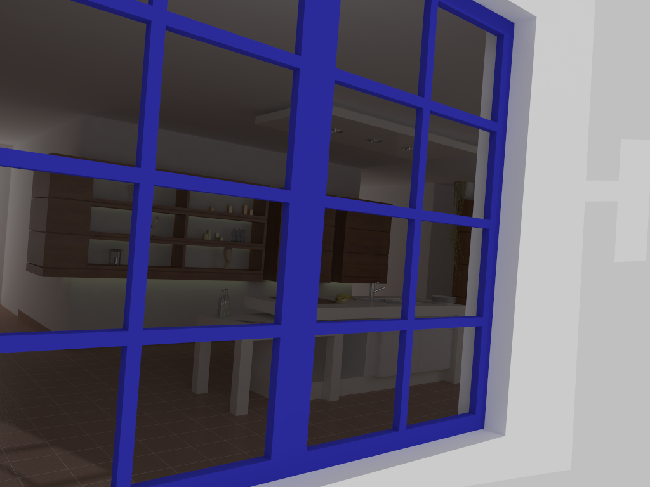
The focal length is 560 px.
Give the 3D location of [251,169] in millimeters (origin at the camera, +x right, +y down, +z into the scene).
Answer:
(-946, -954, 7264)

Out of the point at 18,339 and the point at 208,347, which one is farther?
the point at 208,347

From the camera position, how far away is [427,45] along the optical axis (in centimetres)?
170

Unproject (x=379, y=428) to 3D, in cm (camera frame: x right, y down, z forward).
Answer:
(40, 136, 411)

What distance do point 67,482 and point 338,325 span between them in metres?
2.15

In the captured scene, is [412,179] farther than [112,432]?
No

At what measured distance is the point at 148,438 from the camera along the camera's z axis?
141 inches

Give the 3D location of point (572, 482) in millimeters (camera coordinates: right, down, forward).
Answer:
(978, 948, 2227)

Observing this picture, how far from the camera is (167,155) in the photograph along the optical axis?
21.5 ft

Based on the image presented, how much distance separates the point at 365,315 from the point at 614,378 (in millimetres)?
2630

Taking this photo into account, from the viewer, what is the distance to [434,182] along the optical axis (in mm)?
9518

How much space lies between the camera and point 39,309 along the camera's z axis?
6925mm

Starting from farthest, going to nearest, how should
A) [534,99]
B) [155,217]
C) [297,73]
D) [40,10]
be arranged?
[155,217], [40,10], [534,99], [297,73]

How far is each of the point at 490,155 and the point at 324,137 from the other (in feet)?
2.49

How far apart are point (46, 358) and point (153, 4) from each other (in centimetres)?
519

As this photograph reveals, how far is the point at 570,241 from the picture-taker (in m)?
2.13

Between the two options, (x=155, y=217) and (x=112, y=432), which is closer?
(x=112, y=432)

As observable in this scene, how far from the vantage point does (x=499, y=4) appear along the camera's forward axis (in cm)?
184

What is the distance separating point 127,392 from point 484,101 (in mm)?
1571

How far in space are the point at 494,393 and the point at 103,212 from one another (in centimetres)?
512

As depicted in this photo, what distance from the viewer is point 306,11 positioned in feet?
4.63

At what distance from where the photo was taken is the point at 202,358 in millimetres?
4679

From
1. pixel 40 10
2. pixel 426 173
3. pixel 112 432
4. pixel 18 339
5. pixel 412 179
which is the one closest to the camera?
pixel 18 339
